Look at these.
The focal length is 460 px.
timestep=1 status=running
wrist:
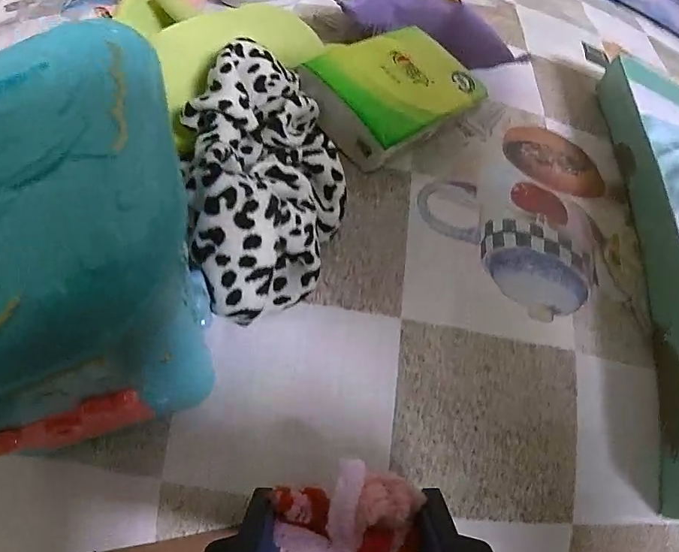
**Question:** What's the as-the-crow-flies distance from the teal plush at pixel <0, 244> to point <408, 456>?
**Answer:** About 118 mm.

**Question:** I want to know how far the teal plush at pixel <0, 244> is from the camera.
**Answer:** It's roughly 52 mm from the lens.

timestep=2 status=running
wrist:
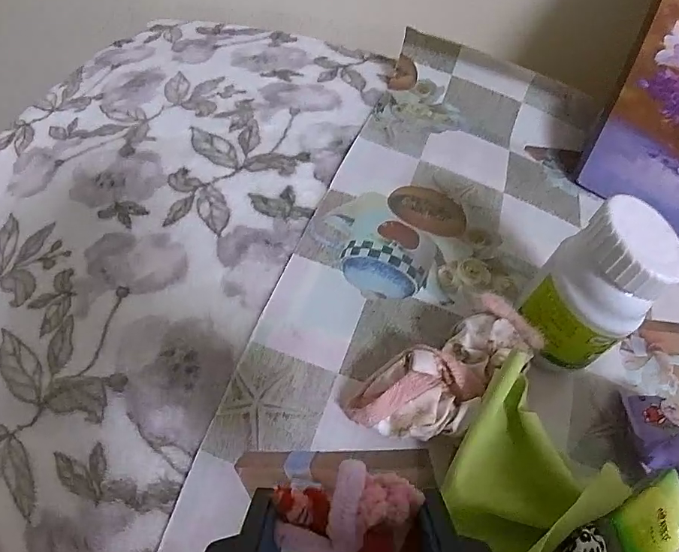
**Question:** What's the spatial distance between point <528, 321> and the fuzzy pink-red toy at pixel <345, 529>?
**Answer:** About 176 mm.

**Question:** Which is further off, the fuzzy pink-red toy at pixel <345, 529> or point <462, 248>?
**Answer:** Point <462, 248> is further.

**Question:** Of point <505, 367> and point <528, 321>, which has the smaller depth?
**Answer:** Point <505, 367> is in front.

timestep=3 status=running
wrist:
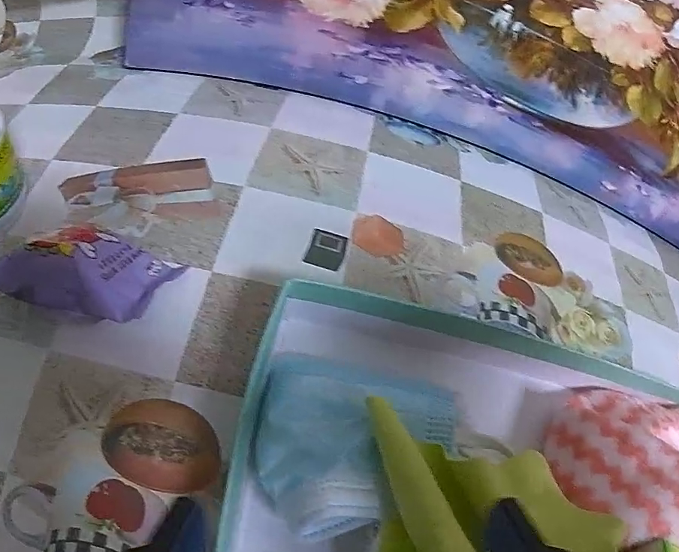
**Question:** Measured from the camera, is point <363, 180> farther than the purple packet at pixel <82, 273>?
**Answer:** Yep

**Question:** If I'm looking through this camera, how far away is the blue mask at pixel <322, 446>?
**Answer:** I'd estimate 155 mm.

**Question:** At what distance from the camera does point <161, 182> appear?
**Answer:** Close to 255 mm.

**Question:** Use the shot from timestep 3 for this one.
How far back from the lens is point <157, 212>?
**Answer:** Looks like 242 mm.

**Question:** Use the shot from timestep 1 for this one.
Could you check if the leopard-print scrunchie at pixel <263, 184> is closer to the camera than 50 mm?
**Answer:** Nope

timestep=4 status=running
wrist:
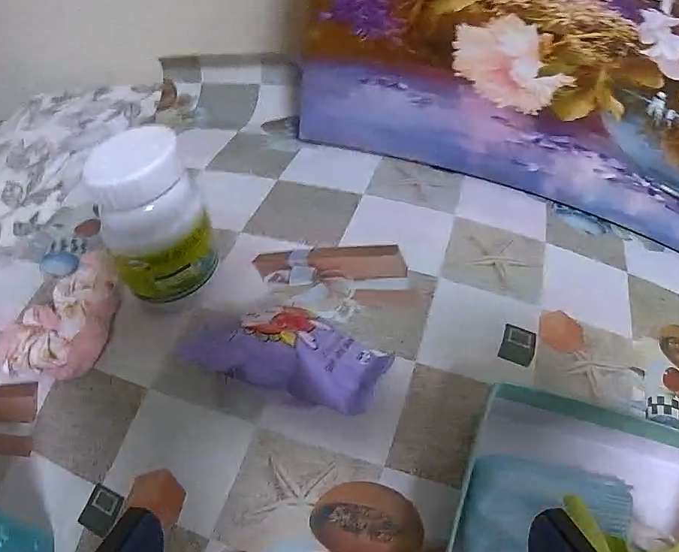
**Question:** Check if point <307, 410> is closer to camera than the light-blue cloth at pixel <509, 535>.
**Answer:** Nope

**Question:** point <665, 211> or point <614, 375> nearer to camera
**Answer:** That's point <614, 375>.

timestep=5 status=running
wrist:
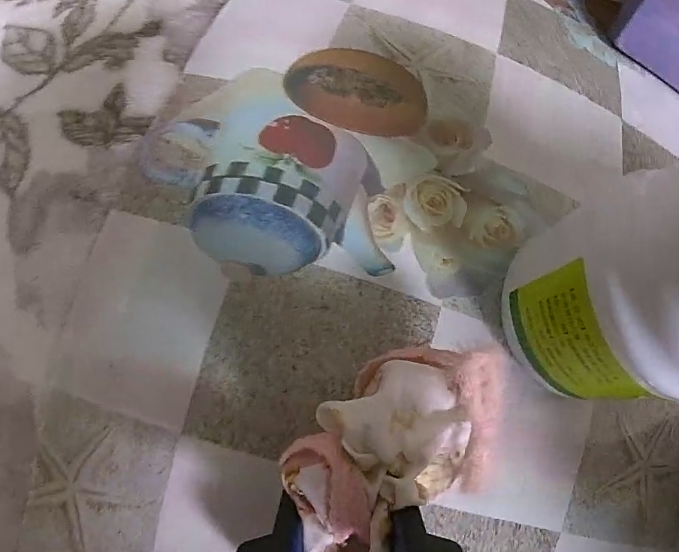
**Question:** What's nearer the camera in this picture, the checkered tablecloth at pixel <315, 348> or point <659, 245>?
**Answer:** Point <659, 245> is closer.

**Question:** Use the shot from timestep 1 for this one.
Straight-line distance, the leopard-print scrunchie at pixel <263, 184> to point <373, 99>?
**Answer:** My estimate is 64 mm.

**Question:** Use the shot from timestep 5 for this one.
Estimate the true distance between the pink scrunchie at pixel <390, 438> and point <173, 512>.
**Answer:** Around 72 mm.

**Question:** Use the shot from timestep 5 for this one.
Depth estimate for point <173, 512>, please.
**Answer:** It's roughly 119 mm from the lens.

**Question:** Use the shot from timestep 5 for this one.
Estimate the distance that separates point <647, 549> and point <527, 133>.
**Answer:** It's about 175 mm.

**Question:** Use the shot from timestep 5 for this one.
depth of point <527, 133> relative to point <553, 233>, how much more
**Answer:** Estimated 50 mm.

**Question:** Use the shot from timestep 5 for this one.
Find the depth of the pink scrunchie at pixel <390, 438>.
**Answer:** Approximately 103 mm.

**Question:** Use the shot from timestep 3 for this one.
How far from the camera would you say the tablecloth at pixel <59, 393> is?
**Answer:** About 174 mm.

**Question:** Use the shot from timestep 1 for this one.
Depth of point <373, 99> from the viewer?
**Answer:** Maybe 158 mm.

